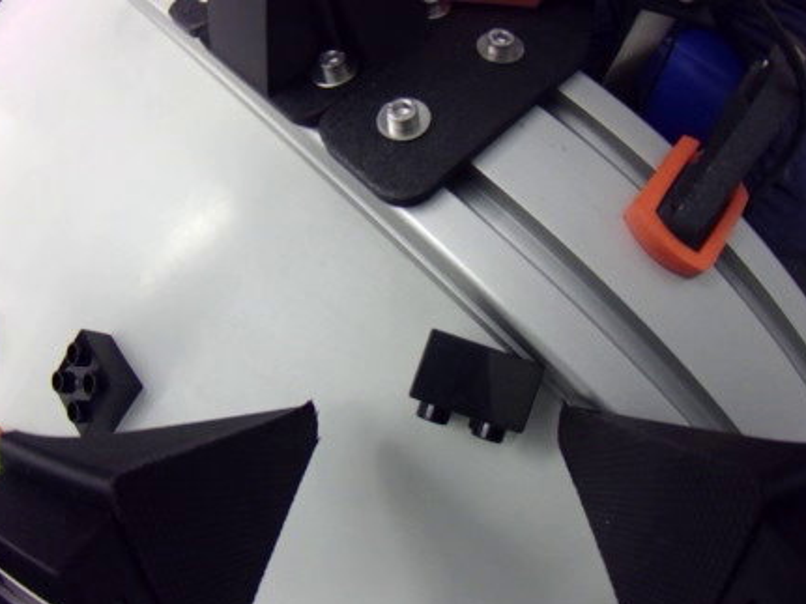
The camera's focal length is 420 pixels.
the black brick longest visible dimension: 3 centimeters.
width of the black brick in scene: 2 centimeters.
